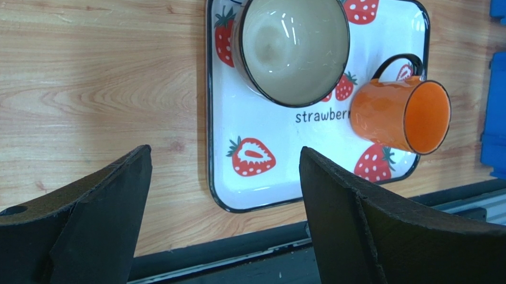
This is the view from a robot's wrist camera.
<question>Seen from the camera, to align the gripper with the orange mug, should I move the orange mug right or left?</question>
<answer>Left</answer>
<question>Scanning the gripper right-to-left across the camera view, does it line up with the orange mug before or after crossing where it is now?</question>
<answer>Before</answer>
